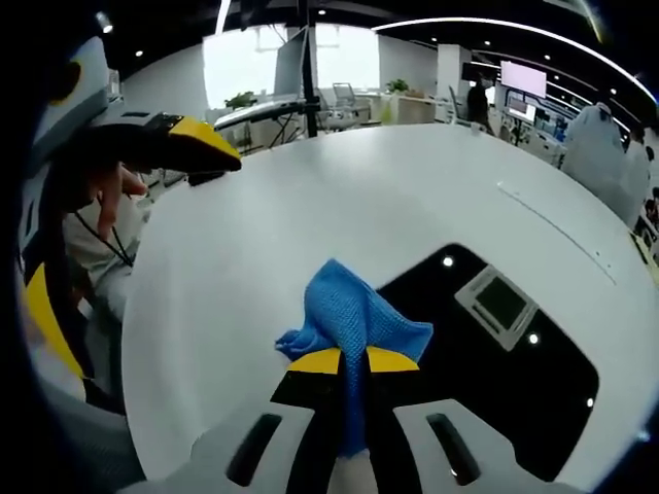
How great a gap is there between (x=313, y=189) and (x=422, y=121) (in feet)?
14.01

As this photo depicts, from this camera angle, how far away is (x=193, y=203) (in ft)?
1.05

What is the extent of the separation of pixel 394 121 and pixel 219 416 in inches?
165.78

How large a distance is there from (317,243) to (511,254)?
213 millimetres

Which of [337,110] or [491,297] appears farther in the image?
[337,110]

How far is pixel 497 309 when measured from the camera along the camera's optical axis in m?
0.14

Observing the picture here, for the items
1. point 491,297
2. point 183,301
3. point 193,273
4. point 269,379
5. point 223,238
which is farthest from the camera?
point 223,238

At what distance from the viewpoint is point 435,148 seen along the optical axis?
1.465 ft

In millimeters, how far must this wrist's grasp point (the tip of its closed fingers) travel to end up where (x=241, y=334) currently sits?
90

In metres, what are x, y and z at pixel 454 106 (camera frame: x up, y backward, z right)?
(1.383, -1.535, 1.083)

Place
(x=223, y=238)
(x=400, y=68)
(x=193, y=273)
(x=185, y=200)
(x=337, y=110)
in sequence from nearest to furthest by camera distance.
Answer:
(x=193, y=273)
(x=223, y=238)
(x=185, y=200)
(x=337, y=110)
(x=400, y=68)

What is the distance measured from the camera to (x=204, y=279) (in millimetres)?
187

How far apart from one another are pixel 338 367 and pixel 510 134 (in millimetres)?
5494

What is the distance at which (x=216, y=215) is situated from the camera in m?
0.28

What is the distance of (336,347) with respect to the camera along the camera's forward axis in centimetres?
11.2

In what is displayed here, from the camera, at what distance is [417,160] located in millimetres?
383

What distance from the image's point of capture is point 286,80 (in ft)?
1.75

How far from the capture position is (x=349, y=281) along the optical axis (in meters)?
0.14

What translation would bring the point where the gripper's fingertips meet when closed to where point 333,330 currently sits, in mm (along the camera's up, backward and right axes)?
(10, 11, -16)

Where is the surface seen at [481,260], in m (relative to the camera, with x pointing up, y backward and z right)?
(-0.010, -0.177, 0.134)

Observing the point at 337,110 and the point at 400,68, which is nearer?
the point at 337,110

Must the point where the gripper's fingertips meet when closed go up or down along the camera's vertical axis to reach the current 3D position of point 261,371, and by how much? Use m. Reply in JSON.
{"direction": "down", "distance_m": 0.027}

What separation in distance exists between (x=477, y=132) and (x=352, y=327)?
0.93 metres

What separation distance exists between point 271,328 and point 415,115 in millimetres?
4334

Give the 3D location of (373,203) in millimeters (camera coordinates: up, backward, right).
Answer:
(59, -266, 40)

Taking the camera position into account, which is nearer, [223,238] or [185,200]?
[223,238]

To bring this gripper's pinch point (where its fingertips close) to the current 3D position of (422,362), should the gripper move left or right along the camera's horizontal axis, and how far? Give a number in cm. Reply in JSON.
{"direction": "right", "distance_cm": 4.1}
